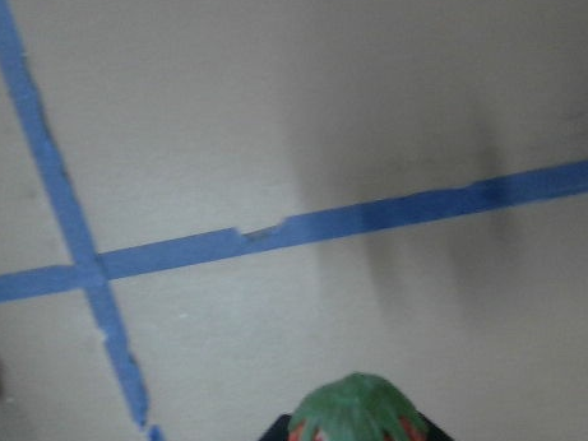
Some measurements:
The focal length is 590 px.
| farther one between the point at column 380, row 399 and the point at column 109, row 303 | The point at column 109, row 303 |
| true distance the point at column 109, row 303 to the point at column 267, row 393 | 2.6 inches |
| the point at column 380, row 399 ↔ the point at column 92, row 244 distance | 5.0 inches |
